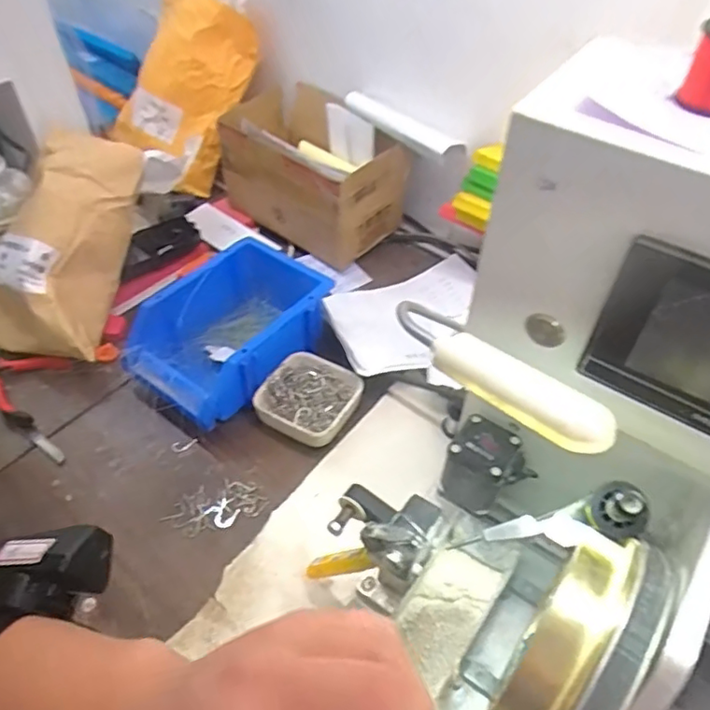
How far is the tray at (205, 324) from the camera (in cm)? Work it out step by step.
Edges: (152, 391), (301, 263)
Real size ≈ 19.5 cm
Size in pixels = √((301 - 152)² + (391 - 263)²) = 196 px
Focal length ≈ 600 px
Distance = focal length × real size / size in pixels = 600 × 19.5 / 196 = 59.7 cm
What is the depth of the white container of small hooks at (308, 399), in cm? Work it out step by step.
Edges: (266, 378), (349, 419)
Real size ≈ 8.6 cm
Size in pixels = √((349 - 266)² + (419 - 378)²) = 93 px
Distance = focal length × real size / size in pixels = 600 × 8.6 / 93 = 55.5 cm
